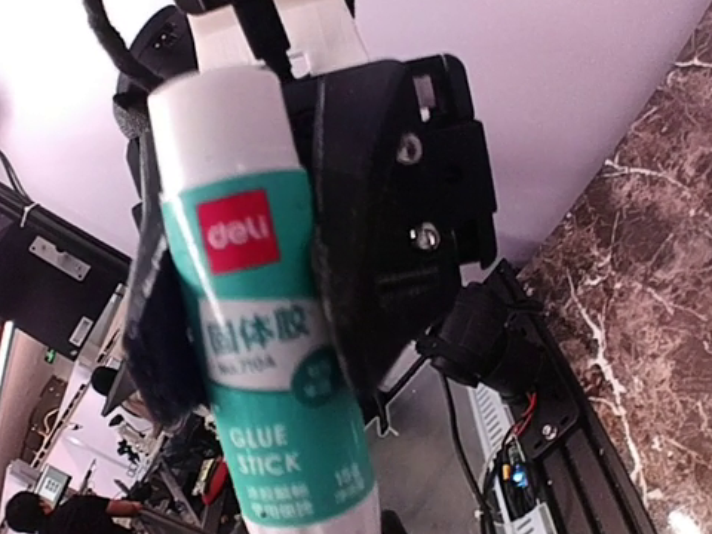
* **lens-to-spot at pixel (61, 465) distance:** 297.0cm
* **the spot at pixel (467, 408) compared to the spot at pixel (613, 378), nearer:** The spot at pixel (613, 378)
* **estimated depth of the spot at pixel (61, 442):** 313.4cm
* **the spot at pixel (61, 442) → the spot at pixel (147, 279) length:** 393.7cm
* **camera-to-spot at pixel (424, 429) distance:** 64.2cm
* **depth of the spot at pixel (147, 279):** 7.2cm
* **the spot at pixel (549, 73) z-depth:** 56.5cm
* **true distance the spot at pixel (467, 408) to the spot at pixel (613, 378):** 21.1cm
